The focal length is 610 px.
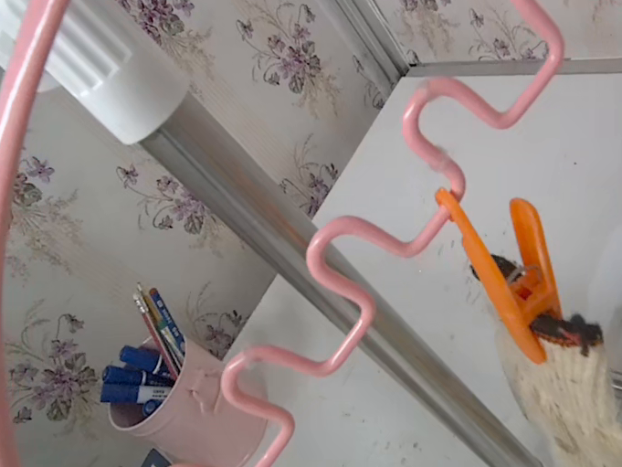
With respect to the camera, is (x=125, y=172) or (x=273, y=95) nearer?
(x=125, y=172)

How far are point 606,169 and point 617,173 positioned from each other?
1.3cm

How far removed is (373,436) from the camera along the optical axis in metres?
0.535

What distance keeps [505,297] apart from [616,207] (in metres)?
0.322

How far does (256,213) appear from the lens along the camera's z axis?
22.1 centimetres

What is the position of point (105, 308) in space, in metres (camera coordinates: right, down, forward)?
(-0.222, 0.077, 0.725)

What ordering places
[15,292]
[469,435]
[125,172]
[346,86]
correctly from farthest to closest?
[346,86], [125,172], [15,292], [469,435]

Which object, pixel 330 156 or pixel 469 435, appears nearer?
pixel 469 435

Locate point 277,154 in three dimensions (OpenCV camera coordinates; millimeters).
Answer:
(-39, -98, 827)

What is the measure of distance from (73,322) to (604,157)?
57.3 centimetres

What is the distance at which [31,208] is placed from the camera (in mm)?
667

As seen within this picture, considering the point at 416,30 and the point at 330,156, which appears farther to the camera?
the point at 330,156

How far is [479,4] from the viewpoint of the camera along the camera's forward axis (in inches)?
28.04

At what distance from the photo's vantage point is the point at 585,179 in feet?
1.780

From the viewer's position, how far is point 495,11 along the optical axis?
702mm

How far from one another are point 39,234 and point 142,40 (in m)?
0.541

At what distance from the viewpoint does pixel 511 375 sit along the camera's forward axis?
0.932 feet

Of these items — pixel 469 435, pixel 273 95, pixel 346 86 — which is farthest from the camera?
pixel 346 86

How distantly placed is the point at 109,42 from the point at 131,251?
0.576 meters

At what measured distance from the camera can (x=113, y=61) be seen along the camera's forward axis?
18.1 cm

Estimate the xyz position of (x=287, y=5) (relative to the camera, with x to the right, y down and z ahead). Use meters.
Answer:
(-0.025, -0.276, 0.799)

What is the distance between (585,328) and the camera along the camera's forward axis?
0.243 meters

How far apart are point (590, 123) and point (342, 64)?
38.7 cm
